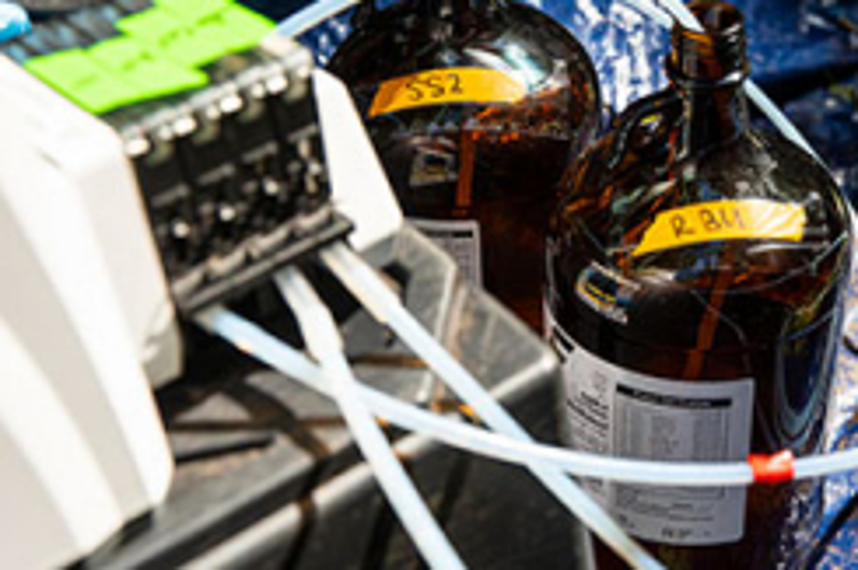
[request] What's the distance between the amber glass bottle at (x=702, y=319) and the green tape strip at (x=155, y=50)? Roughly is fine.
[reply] 36 centimeters
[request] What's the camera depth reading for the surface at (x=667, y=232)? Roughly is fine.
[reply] 101 centimeters
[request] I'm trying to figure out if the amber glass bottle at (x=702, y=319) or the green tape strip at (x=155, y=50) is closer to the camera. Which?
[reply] The green tape strip
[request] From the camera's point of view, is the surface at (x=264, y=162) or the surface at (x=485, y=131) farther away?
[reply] The surface at (x=485, y=131)
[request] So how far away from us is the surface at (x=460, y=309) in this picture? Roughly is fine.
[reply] 81 centimeters
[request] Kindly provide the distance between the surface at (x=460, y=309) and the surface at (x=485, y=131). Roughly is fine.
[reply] 33 centimeters
